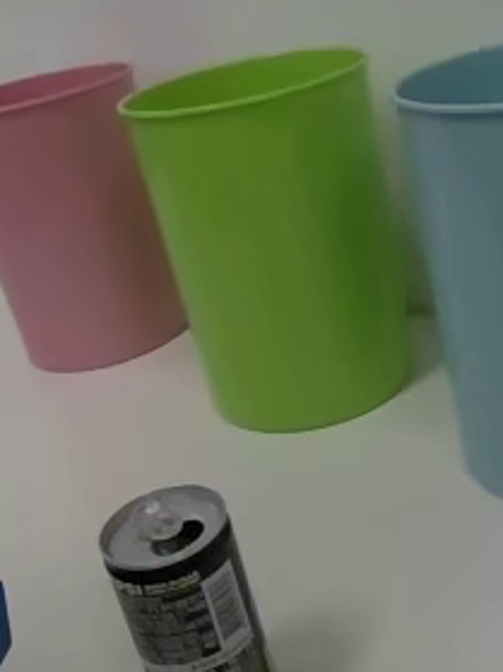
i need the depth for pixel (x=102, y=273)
~76.2 cm

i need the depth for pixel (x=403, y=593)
~46.5 cm

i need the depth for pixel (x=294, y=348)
~60.2 cm

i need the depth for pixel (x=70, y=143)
~72.0 cm

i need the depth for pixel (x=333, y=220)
~57.3 cm

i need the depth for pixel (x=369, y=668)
~42.6 cm

